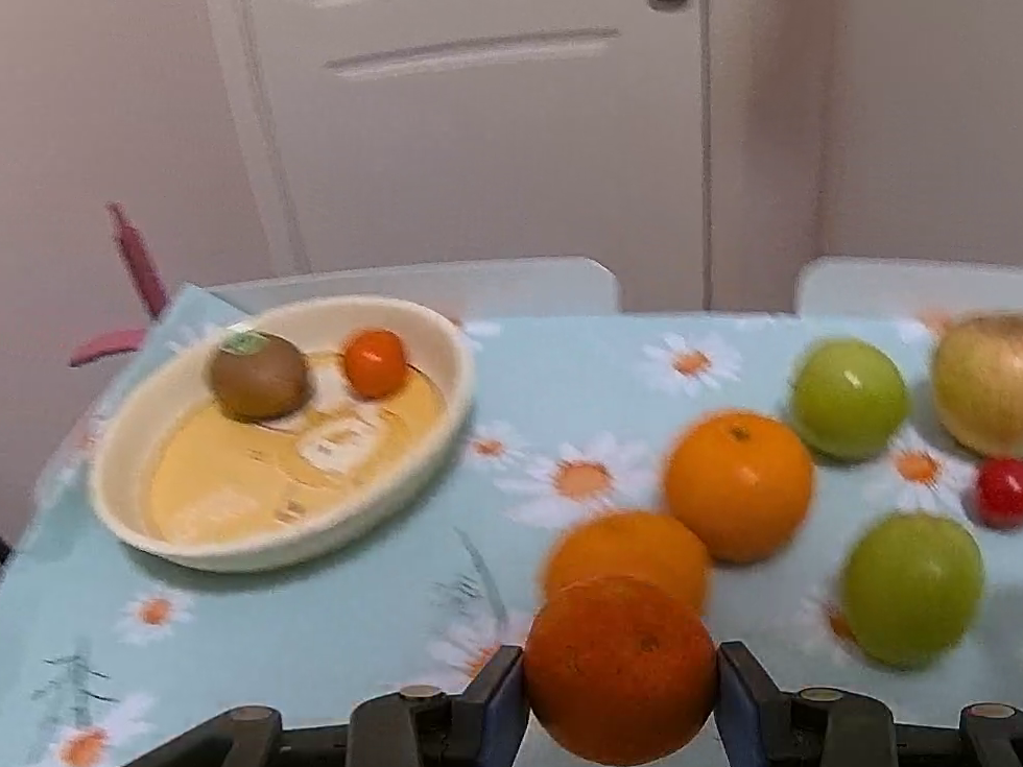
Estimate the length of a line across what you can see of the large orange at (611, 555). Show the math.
Real span ~ 5.5 cm
Opposite edges: (551, 551), (709, 564)
Span in pixels = sqrt((709 - 551)**2 + (564 - 551)**2) = 159 px
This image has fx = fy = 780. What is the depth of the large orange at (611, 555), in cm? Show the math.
Depth = focal length * real span / span in pixels = 780 * 5.5 / 159 = 27.0 cm
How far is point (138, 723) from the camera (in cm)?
25.6
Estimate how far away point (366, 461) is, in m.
0.357
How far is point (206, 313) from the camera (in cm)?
42.7
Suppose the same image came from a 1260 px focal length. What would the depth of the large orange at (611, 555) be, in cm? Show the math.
Depth = focal length * real span / span in pixels = 1260 * 5.5 / 159 = 43.6 cm
